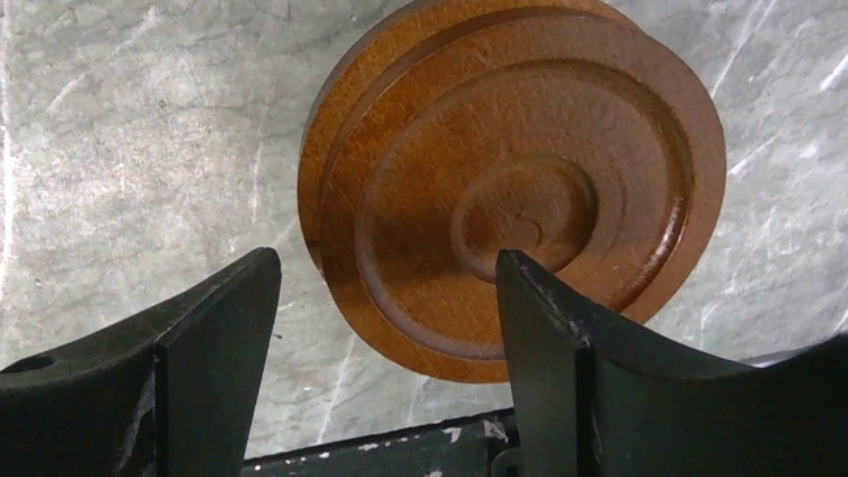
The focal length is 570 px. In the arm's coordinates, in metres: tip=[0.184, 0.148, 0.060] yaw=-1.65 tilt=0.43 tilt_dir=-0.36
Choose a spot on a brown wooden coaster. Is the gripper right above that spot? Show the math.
Brown wooden coaster: at (514, 131)
Spot straight below the gripper: (386, 259)
Offset right in the picture ≈ 0.031 m
Offset up in the picture ≈ 0.034 m
Picture right, in the arm's axes = (cos(yaw), sin(yaw)) = (cos(-1.65), sin(-1.65)) = (-0.079, -0.997)
Picture up, in the arm's axes = (-sin(yaw), cos(yaw)) = (0.997, -0.079)
Move = offset right * picture right + offset up * picture up = 0.031 * (-0.079, -0.997) + 0.034 * (0.997, -0.079) = (0.031, -0.034) m
Target = tip + move = (0.184, 0.148) + (0.031, -0.034) = (0.215, 0.114) m
Distance to move = sqrt(0.031^2 + (-0.034)^2) = 0.046 m
Lined up (within 0.02 m)? 0.046 >= 0.02, so no
